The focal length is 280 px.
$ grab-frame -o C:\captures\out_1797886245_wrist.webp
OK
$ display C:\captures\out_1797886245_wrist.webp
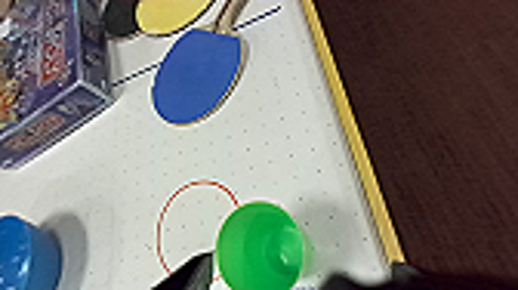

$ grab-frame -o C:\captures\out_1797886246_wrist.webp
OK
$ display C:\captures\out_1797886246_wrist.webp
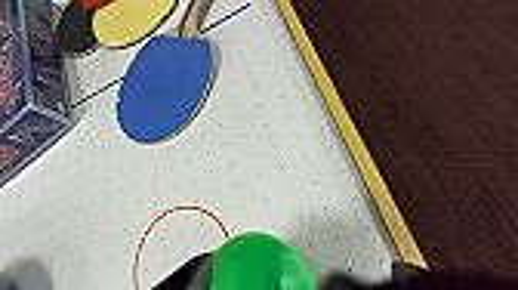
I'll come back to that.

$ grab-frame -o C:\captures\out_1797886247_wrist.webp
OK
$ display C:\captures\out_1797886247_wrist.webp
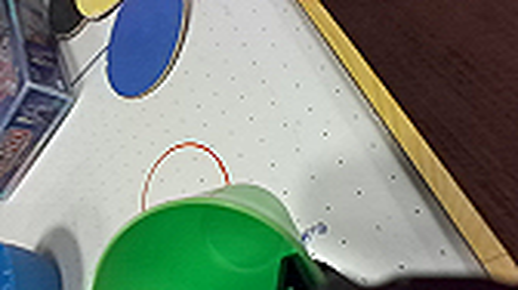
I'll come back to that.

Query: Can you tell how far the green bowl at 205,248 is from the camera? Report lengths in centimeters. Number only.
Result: 18.5
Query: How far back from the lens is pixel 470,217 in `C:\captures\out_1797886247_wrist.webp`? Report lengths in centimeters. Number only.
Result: 14.4
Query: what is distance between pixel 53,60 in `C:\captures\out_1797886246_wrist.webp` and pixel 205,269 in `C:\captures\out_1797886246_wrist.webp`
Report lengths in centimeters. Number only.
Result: 55.0
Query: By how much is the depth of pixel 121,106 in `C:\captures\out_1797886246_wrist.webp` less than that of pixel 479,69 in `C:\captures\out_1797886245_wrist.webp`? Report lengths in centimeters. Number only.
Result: 61.4
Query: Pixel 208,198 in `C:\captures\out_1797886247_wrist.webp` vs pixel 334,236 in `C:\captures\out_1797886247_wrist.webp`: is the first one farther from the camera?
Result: no
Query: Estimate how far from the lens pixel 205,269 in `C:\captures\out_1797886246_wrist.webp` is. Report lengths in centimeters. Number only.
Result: 10.8
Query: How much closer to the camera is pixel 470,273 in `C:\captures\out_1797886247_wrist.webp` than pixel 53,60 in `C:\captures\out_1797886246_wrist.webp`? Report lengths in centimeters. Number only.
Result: 33.1
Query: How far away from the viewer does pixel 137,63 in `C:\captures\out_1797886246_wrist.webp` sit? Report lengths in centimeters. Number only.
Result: 40.8
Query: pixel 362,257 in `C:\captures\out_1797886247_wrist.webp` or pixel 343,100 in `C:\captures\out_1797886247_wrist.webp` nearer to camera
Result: pixel 362,257 in `C:\captures\out_1797886247_wrist.webp`
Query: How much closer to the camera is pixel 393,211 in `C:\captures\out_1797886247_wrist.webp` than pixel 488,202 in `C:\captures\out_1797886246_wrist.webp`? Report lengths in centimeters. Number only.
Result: 63.3
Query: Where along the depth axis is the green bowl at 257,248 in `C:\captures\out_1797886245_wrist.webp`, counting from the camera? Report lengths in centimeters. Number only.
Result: 28.8
